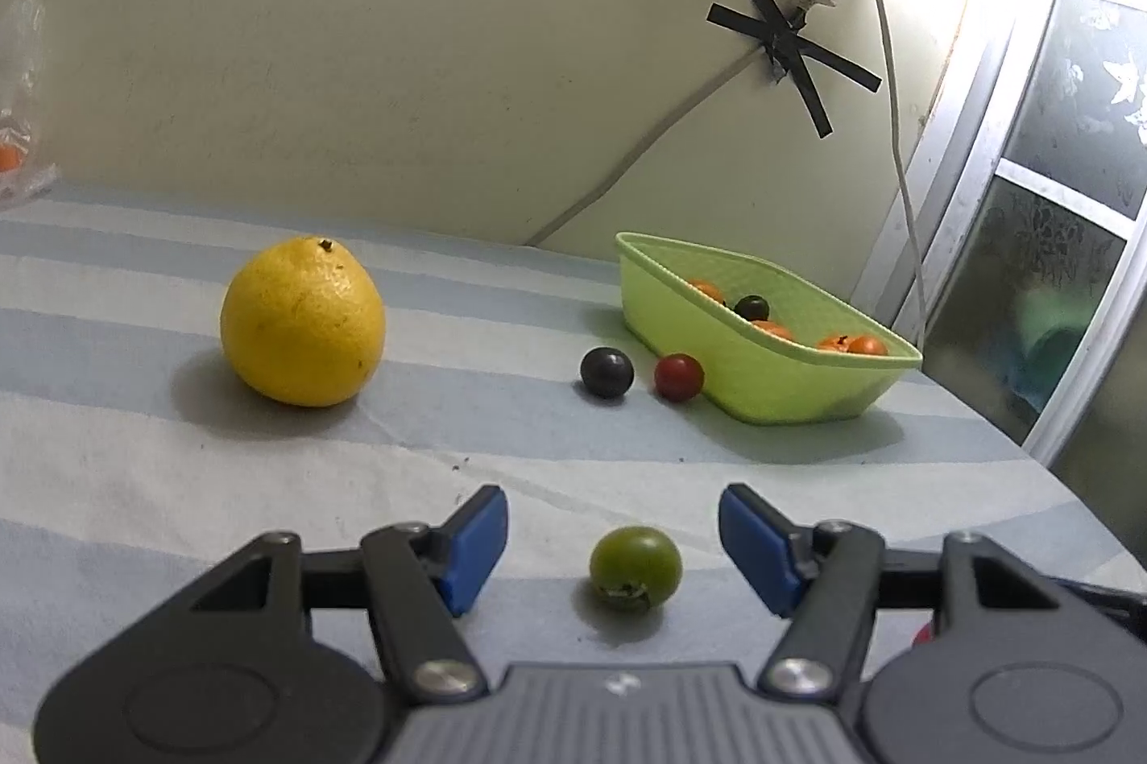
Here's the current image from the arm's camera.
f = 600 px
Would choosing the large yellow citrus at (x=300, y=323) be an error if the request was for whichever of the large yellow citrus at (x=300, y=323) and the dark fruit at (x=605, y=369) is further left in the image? no
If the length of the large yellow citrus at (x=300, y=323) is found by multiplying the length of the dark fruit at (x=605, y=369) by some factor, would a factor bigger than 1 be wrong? no
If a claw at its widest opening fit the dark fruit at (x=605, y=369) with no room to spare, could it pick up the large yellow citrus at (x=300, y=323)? no
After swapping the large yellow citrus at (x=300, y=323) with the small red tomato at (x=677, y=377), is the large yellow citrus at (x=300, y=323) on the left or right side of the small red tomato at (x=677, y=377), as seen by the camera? right
